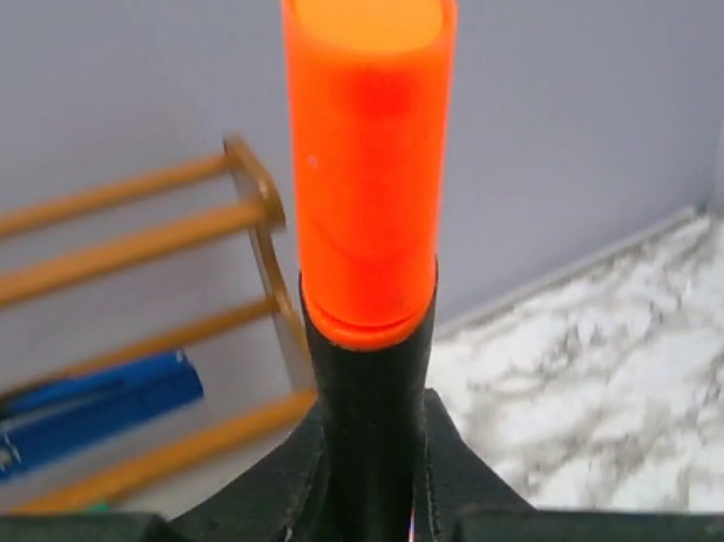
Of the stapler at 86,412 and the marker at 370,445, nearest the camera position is the marker.
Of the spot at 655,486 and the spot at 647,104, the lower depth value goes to the spot at 655,486.
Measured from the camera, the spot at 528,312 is 0.747 m away.
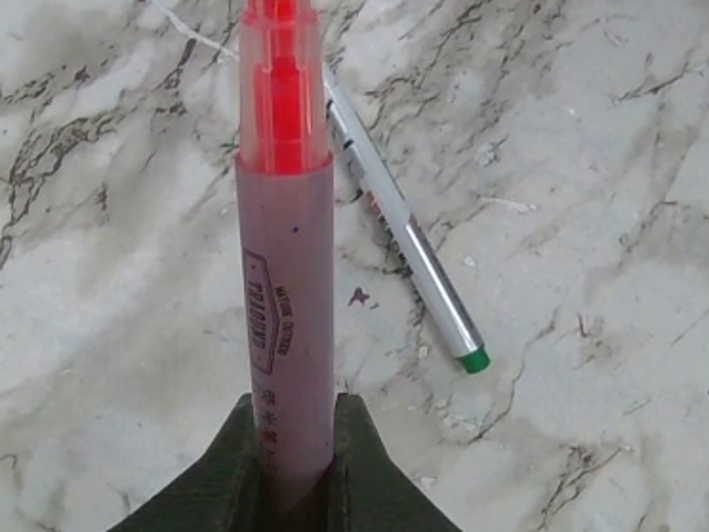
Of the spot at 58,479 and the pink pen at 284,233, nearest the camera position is the pink pen at 284,233.
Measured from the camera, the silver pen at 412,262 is 0.236 m away.
